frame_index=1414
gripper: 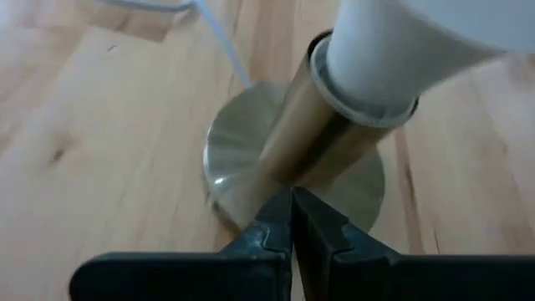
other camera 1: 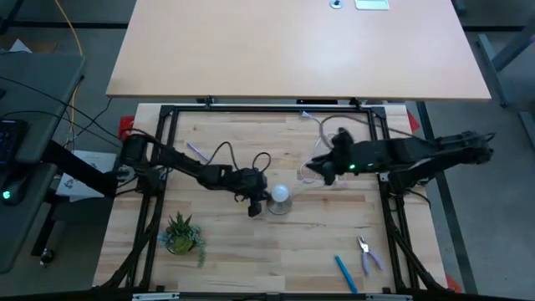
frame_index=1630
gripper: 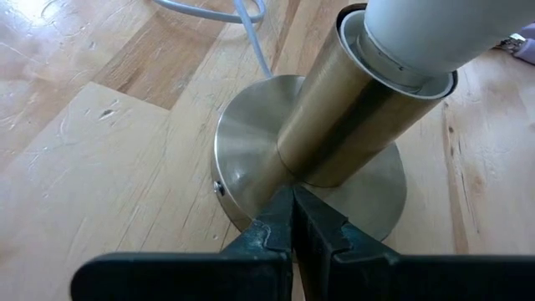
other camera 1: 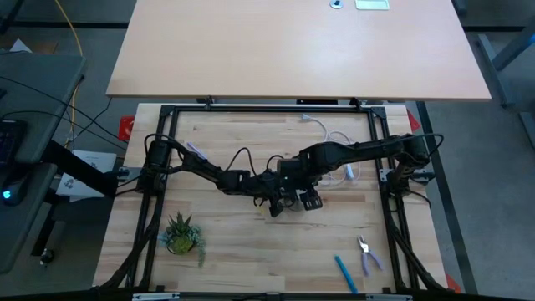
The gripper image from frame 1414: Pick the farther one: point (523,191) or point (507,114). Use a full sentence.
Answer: Between point (523,191) and point (507,114), the more distant from the lens is point (507,114).
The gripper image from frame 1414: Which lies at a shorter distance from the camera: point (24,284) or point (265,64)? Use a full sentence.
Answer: Of point (265,64) and point (24,284), the one nearer the lens is point (24,284).
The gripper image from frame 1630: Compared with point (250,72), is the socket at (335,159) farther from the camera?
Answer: No.
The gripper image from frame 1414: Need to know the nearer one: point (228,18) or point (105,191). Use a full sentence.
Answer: Of point (228,18) and point (105,191), the camera is closer to point (105,191).
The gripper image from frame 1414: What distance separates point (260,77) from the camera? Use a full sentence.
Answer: Judging by eye, point (260,77) is 20.3 centimeters from the camera.
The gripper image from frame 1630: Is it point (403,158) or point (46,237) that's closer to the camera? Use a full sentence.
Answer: Of point (403,158) and point (46,237), the lower depth value goes to point (46,237).
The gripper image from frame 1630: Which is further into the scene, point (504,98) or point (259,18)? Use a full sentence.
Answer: Of the two, point (504,98) and point (259,18), the farther is point (504,98).
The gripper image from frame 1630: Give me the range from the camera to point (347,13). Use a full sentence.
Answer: From where the picture was taken, point (347,13) is about 8.2 centimeters away.
